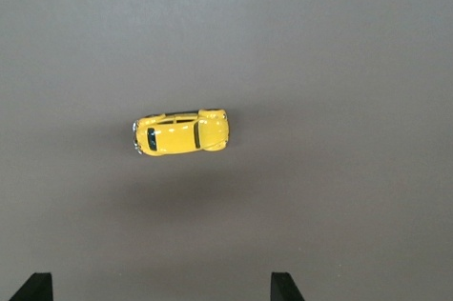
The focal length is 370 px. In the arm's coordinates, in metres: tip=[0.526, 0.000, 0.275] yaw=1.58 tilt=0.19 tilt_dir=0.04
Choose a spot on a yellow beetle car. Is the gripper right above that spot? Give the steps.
Yellow beetle car: at (179, 132)
Spot straight below the gripper: (175, 134)
Error right in the image ≈ 0.005 m
Error up in the image ≈ 0.002 m
Image right, in the arm's axes = (cos(yaw), sin(yaw)) = (cos(1.58), sin(1.58)) = (-0.009, 1.000)
Image up, in the arm's axes = (-sin(yaw), cos(yaw)) = (-1.000, -0.009)
Move = error right · image right + error up · image up = 0.005 · (-0.009, 1.000) + 0.002 · (-1.000, -0.009) = (-0.002, 0.005) m
Target = tip + move = (0.526, 0.000) + (-0.002, 0.005) = (0.524, 0.005) m
Distance to move = √((-0.002)² + 0.005²) = 0.005 m
Lined up (within 0.02 m)? 0.005 < 0.02, so yes
